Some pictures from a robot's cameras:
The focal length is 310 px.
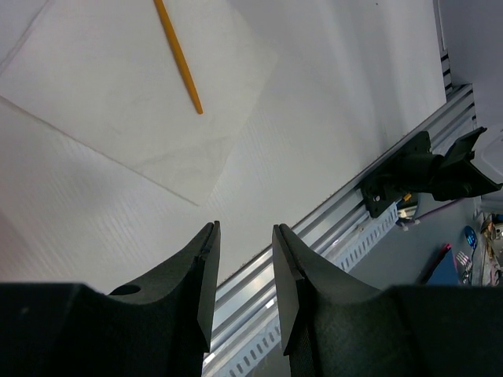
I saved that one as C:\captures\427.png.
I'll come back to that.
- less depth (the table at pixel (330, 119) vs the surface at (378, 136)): The table at pixel (330, 119).
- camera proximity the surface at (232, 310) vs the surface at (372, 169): The surface at (232, 310).
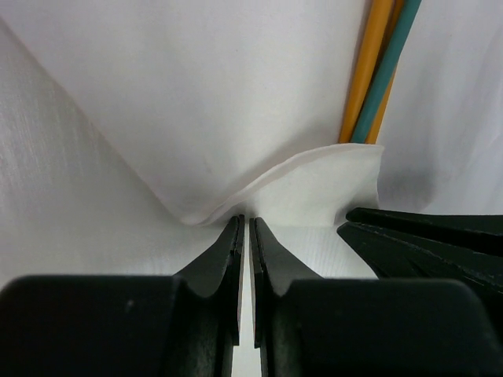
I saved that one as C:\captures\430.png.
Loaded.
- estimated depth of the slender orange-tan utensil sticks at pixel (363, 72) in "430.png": 0.137 m.
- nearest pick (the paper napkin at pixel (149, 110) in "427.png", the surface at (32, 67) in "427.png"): The surface at (32, 67) in "427.png".
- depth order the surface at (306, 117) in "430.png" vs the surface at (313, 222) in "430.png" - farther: The surface at (313, 222) in "430.png".
